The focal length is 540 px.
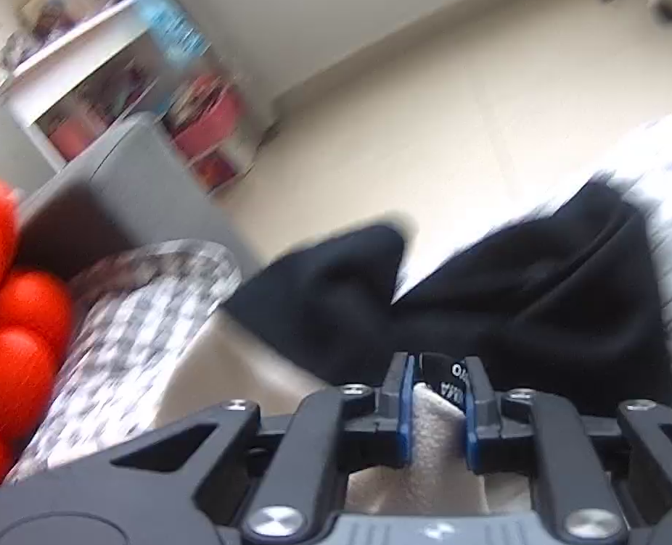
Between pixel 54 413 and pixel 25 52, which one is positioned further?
pixel 25 52

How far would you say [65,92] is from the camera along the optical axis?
1.168 metres

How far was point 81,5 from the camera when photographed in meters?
1.572

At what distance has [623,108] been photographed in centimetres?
95.1

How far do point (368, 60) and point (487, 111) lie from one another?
815 millimetres

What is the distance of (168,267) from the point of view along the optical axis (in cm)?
63.2

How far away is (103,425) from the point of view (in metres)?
0.394

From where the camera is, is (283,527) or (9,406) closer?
(283,527)

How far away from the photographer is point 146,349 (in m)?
0.541

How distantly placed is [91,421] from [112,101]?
1.551 m

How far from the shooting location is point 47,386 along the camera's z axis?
20.36 inches

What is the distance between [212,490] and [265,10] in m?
2.030

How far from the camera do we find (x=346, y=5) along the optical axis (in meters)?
1.799

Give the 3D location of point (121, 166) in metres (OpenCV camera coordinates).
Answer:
(-0.271, -0.126, 0.629)

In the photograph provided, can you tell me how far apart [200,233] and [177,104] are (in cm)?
124.0

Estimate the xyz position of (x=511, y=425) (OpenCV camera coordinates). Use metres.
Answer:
(0.031, 0.029, 0.092)

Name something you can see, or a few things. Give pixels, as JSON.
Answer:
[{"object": "beige garment", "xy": [432, 438]}]

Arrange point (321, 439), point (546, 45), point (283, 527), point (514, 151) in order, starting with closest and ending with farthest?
point (283, 527), point (321, 439), point (514, 151), point (546, 45)
